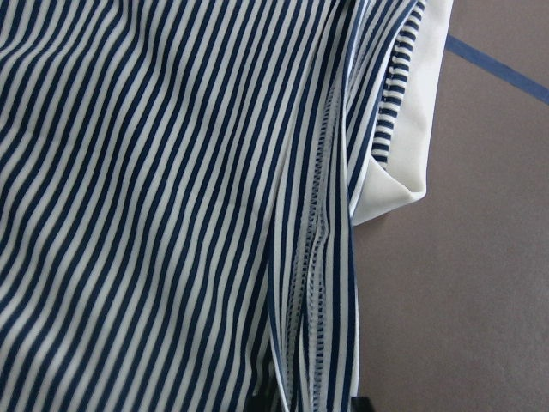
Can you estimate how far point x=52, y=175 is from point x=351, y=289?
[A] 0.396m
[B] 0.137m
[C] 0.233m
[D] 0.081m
B
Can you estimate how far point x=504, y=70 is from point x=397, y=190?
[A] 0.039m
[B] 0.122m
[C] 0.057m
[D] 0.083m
B
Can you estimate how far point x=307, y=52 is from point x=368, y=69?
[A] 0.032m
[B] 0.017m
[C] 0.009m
A
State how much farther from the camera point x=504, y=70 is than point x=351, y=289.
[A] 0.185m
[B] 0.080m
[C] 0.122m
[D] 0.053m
B
